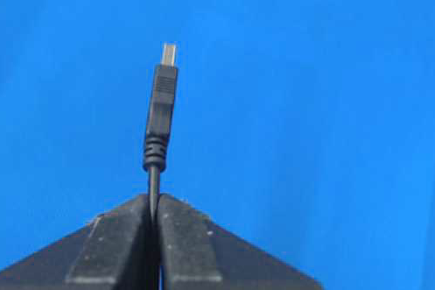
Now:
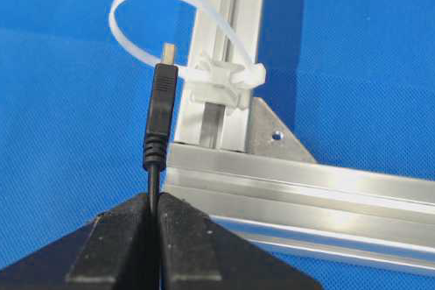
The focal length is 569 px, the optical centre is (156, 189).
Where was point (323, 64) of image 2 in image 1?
out of view
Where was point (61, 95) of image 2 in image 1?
out of view
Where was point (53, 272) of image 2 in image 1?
on the gripper
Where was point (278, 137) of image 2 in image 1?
out of view
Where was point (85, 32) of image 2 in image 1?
out of view
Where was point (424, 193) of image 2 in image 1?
out of view
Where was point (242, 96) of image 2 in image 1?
out of view
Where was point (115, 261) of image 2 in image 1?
on the gripper
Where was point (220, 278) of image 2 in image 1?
on the gripper
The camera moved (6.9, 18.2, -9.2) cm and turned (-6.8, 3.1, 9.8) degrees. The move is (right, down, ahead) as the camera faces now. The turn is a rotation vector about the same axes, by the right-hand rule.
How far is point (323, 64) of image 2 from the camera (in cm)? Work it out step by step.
Match in image 1: out of view, so can't triangulate
Depth ≈ 27.4 cm
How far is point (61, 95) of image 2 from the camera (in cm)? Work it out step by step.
Match in image 1: out of view, so can't triangulate
Depth ≈ 26.8 cm
